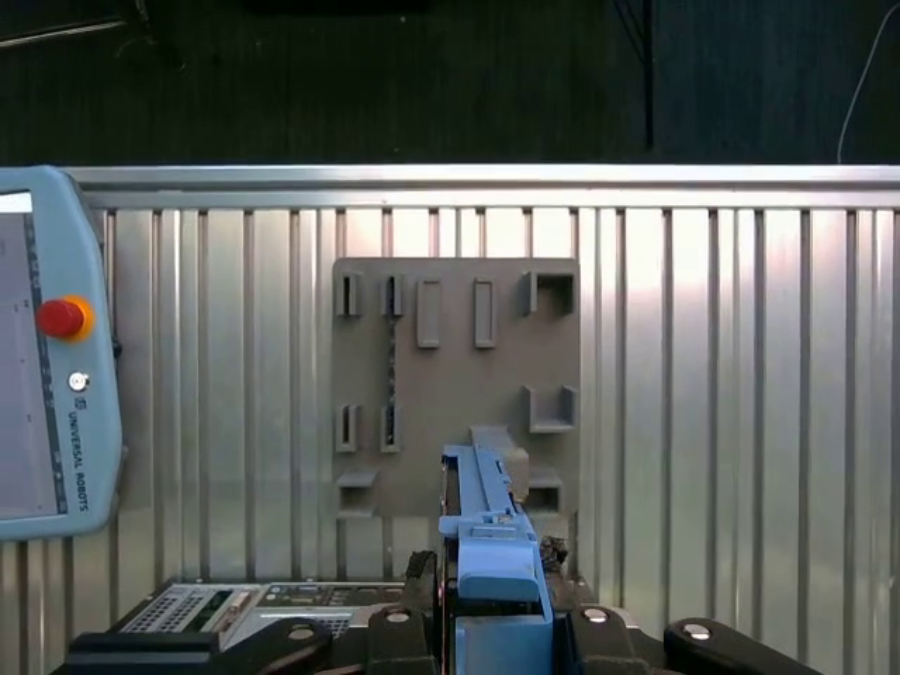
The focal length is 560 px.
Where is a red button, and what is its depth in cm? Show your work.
Position in the image: (61, 317)
Edge pixels: (61, 300), (61, 338)
Apparent size = 338 - 300 = 38 px
Real size: about 2.9 cm
Distance = focal length * real size / apparent size = 560 * 2.9 / 38 = 42.7 cm
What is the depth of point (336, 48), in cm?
128.4
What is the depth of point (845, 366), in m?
0.472
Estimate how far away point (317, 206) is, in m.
0.471
